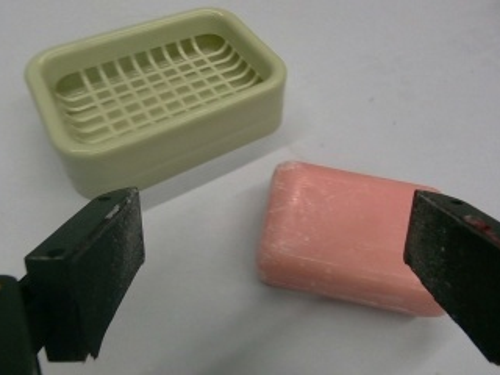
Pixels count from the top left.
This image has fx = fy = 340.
To fit around the pale green soap dish, the fingers should spread 4.7 inches.
For the pale green soap dish versus the pink soap bar, closer to the camera is the pink soap bar.
